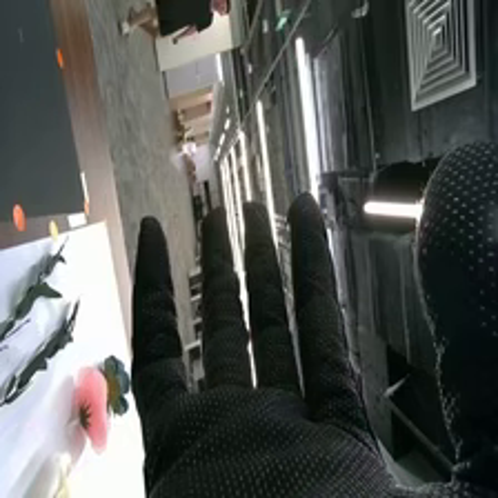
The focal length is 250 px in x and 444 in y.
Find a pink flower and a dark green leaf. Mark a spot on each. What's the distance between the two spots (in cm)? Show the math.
Pink flower: pixel (92, 410), depth ≈ 25.4 cm
Dark green leaf: pixel (114, 385), depth ≈ 30.1 cm
Gap in the image plane ≈ 0.3 cm
Depth gap = 30.1 - 25.4 = 4.7 cm
Total distance = √(gap in the image plane² + depth gap²) = √(0.3² + 4.7²) = 4.7 cm
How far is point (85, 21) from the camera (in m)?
0.41
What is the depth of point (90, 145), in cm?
36.7
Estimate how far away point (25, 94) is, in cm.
24.3
